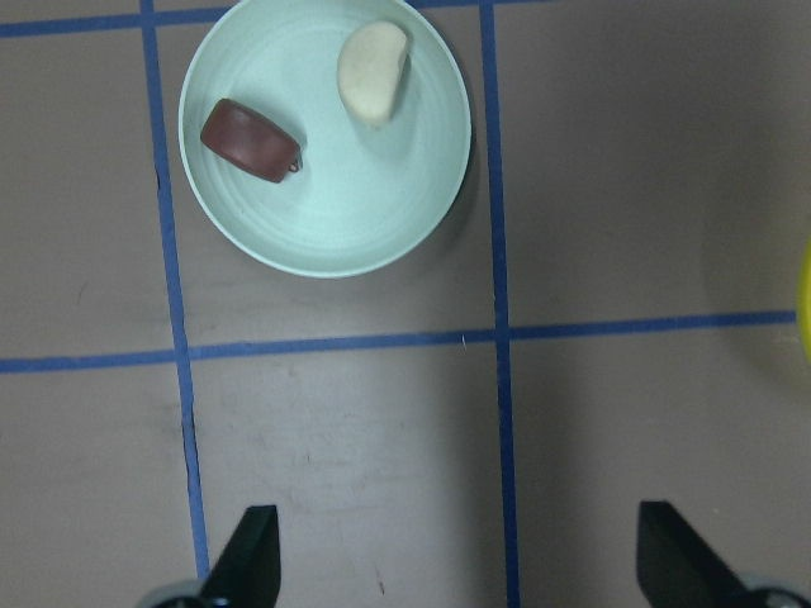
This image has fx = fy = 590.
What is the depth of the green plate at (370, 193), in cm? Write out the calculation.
Physical size ≈ 19.9 cm
Edge pixels: (180, 138), (469, 138)
Size in pixels = 469 - 180 = 289 px
Depth = focal length × physical size / size in pixels = 590 × 19.9 / 289 = 40.6 cm
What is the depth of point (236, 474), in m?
0.452
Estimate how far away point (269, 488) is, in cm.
45.4
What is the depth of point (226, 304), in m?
0.438
